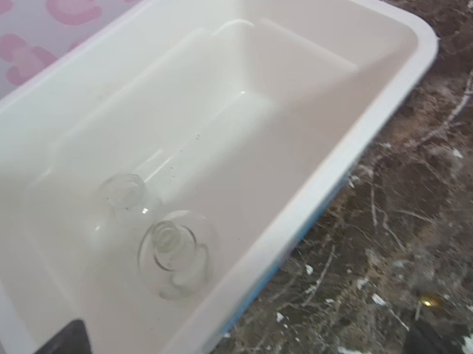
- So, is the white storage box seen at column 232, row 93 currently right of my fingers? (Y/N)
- N.
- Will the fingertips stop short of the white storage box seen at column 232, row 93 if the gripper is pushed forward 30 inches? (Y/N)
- N.
